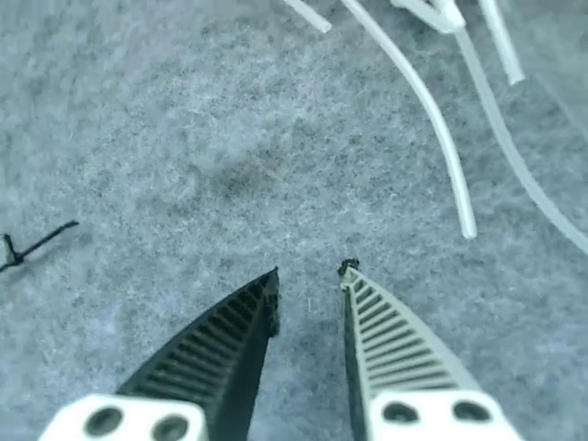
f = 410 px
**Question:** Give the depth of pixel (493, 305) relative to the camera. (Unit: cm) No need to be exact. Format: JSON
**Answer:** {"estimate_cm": 12}

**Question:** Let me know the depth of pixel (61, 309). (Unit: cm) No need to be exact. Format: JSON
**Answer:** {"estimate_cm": 16}

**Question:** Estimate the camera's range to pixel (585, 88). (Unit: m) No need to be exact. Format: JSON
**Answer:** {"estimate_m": 0.11}

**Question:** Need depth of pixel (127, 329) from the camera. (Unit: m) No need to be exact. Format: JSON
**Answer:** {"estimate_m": 0.15}

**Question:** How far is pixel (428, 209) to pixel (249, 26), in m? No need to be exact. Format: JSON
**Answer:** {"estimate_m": 0.08}

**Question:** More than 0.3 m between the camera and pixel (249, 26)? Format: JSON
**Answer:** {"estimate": false}

